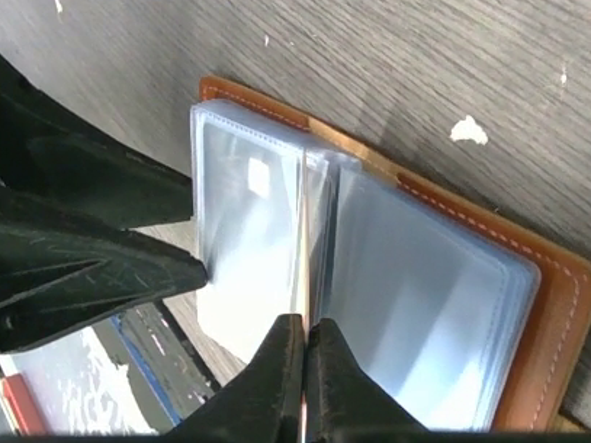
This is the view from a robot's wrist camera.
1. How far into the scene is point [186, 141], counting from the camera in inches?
10.5 inches
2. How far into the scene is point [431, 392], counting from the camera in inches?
6.3 inches
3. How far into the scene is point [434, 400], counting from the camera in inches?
6.3 inches
